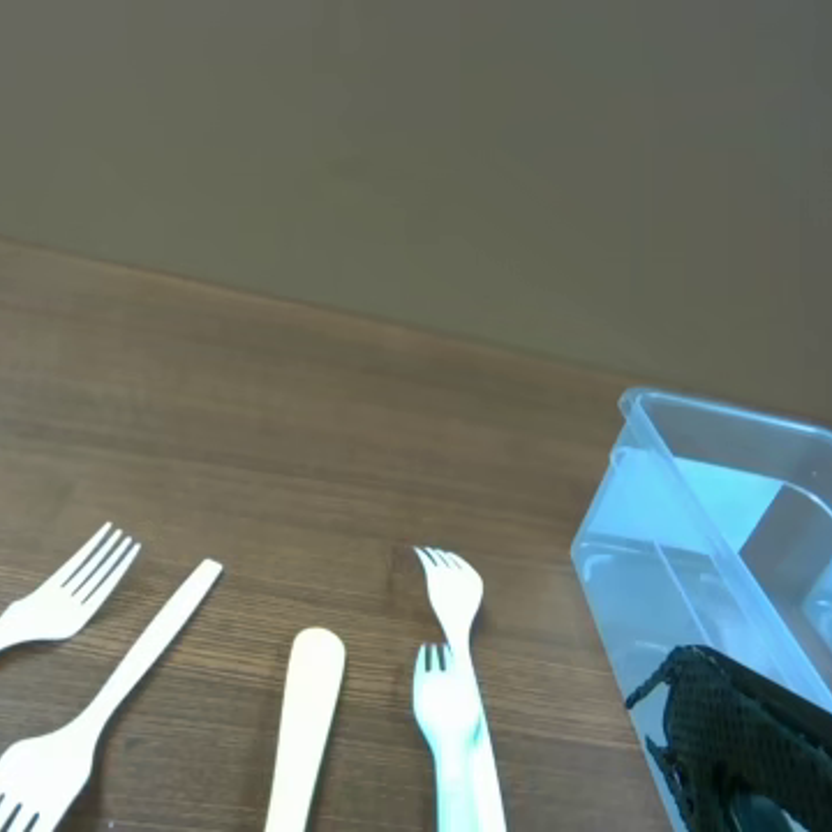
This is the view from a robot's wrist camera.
When packing items in order from the camera's right side to its left side, would the gripper be packed after the long white handle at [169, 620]?
no
Could the gripper sweep through the whole right half of the photo and hit the long white handle?
no
